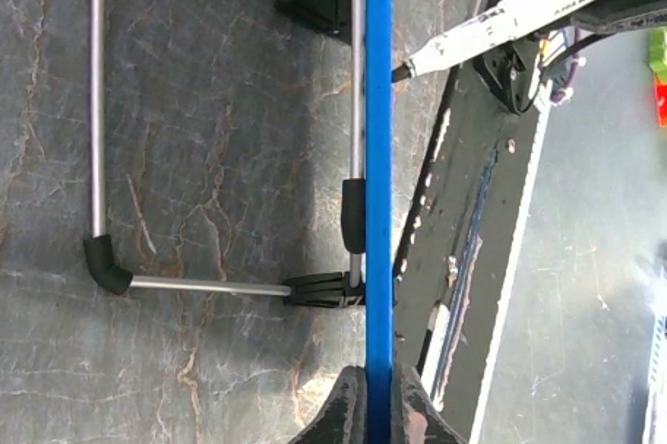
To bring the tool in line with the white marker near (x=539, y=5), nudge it right.
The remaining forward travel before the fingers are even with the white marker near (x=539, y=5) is 7.4 cm.
